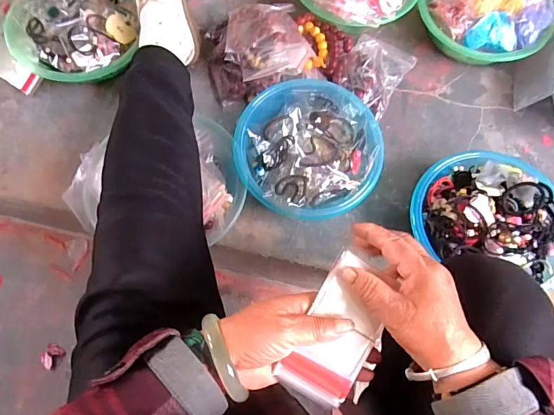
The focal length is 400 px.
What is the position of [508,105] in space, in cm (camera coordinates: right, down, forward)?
(42.4, -18.7, 73.4)

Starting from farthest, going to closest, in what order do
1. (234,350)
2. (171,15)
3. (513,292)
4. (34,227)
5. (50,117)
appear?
(34,227) > (50,117) > (171,15) > (513,292) > (234,350)

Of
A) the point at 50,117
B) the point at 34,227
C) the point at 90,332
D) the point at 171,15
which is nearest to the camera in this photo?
the point at 90,332

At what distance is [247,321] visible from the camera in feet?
1.066

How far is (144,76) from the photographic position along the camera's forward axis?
572 millimetres

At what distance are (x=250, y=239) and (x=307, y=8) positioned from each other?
0.436m

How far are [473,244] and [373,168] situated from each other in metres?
0.177

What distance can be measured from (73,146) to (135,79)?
20.1 cm

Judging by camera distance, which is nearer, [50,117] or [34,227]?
[50,117]

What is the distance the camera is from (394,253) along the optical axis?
328 mm

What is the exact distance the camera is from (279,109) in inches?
25.59

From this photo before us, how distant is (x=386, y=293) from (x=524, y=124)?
1.923 ft

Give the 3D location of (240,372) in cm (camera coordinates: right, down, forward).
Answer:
(-2.9, 13.3, 32.1)

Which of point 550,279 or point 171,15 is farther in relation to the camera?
point 171,15

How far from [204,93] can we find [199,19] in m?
0.176

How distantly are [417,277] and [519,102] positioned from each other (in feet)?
1.945

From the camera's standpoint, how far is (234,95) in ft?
2.329

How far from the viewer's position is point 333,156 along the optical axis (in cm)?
60.9

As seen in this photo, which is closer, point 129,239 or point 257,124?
point 129,239

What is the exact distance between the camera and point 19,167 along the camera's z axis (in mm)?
672

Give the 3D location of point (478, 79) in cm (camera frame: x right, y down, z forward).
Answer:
(37.8, -23.9, 75.2)

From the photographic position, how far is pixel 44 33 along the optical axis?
0.663 metres

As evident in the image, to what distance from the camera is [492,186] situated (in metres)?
0.589
